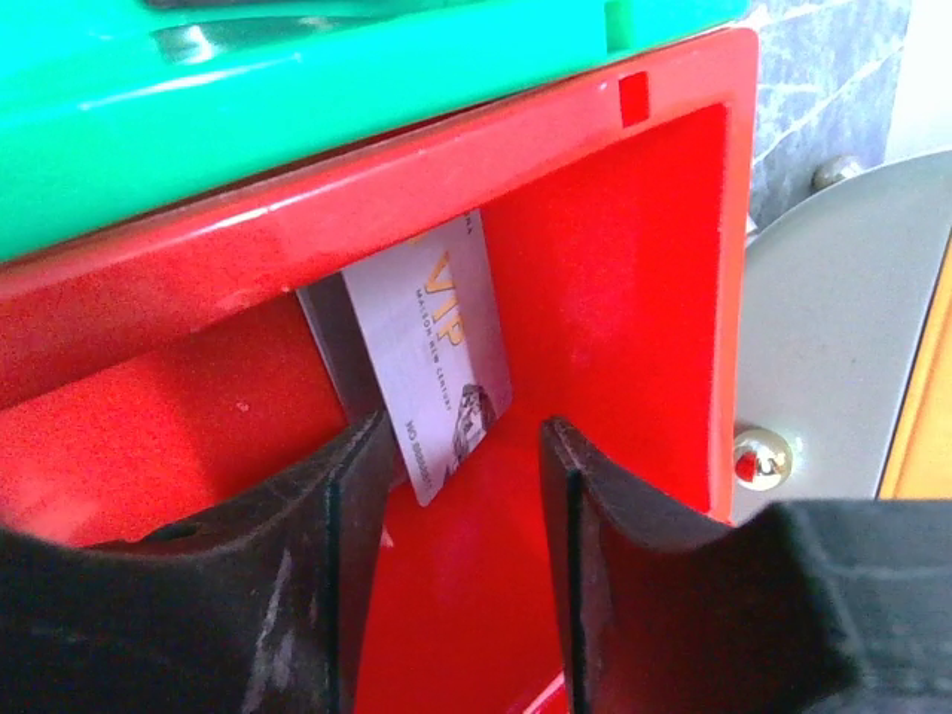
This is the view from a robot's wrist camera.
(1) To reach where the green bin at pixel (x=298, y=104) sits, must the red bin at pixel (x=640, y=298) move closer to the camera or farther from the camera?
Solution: closer
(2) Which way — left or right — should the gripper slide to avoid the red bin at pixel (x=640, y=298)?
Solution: left
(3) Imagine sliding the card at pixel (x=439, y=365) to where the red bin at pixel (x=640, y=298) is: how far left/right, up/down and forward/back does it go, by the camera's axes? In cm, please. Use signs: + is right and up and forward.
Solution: (4.8, 1.6, -3.4)
